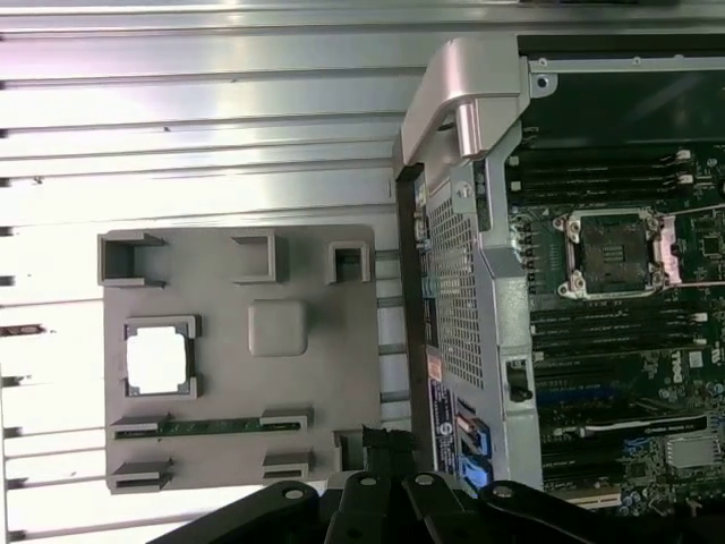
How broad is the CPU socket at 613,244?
8.1 cm
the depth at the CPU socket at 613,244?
37.5 cm
